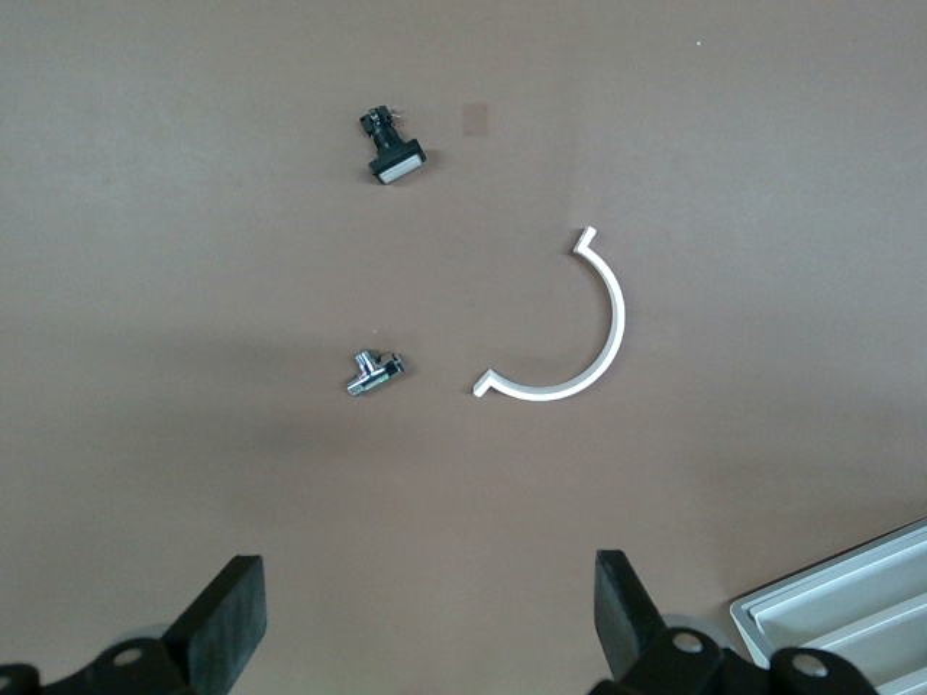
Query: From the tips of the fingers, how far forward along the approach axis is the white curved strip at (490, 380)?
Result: about 38.2 centimetres
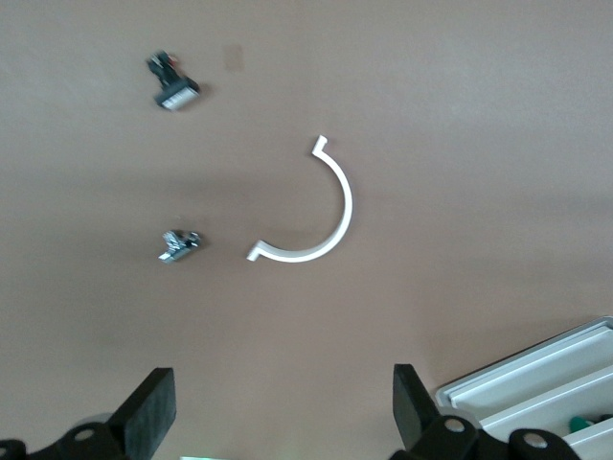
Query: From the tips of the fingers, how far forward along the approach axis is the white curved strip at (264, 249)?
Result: about 35.0 centimetres
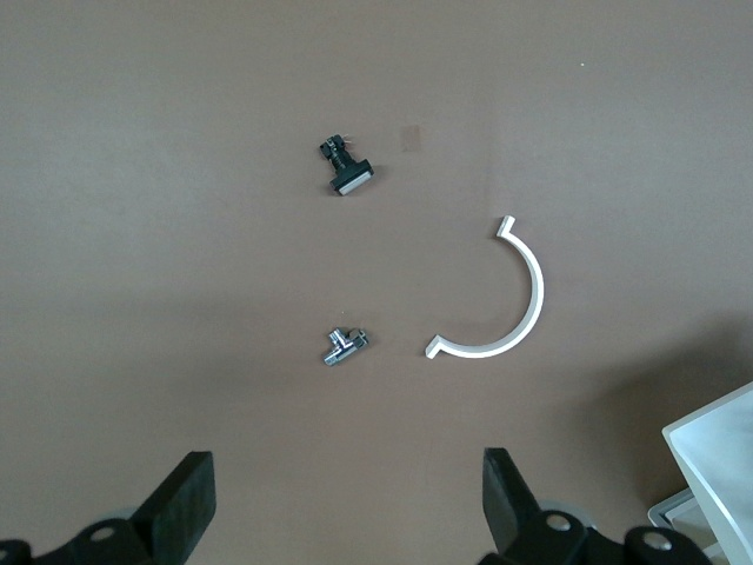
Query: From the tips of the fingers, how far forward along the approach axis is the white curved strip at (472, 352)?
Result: about 38.8 centimetres
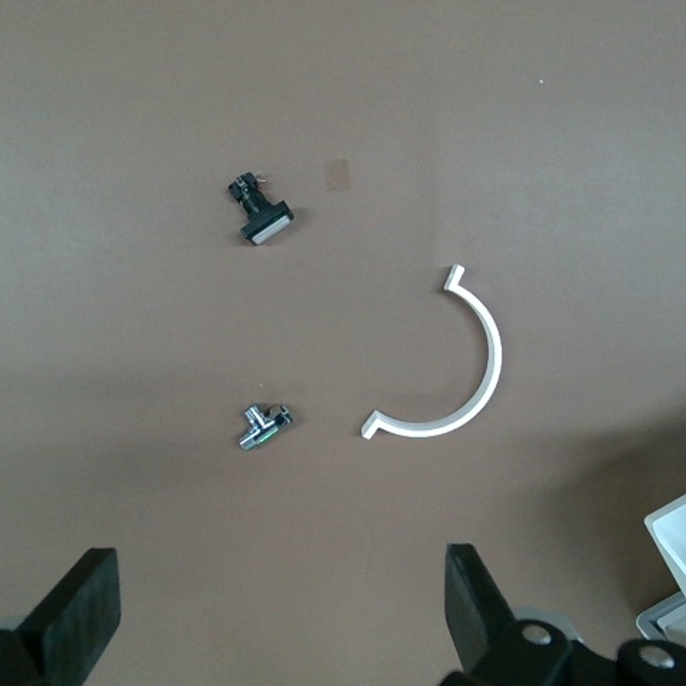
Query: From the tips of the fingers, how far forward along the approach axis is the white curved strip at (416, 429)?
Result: about 39.2 centimetres
